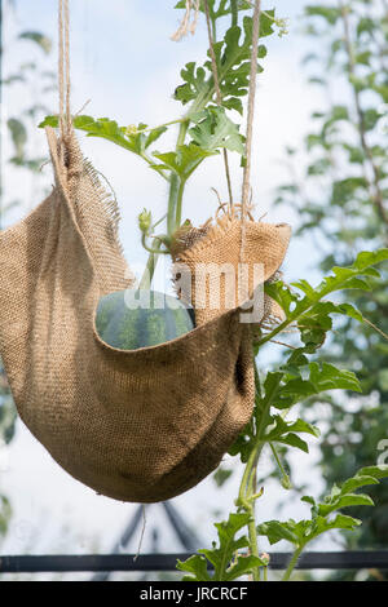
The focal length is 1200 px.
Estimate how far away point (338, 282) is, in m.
1.575
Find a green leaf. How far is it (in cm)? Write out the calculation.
Position in the image: (113, 132)
Edge pixels: (44, 119), (155, 140)
Size in pixels = √((155 − 44)² + (140 − 119)²) = 113 px
Actual size ≈ 14.8 cm
Depth = focal length × actual size ÷ size in pixels = 1200 × 14.8 ÷ 113 = 157.2 cm
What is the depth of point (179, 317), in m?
1.478
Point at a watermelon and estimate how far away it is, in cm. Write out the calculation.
Position in the image: (141, 319)
Edge pixels: (96, 319), (193, 318)
Size in pixels = √((193 − 96)² + (319 − 318)²) = 97 px
Actual size ≈ 11.8 cm
Depth = focal length × actual size ÷ size in pixels = 1200 × 11.8 ÷ 97 = 146.0 cm
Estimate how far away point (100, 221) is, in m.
1.639
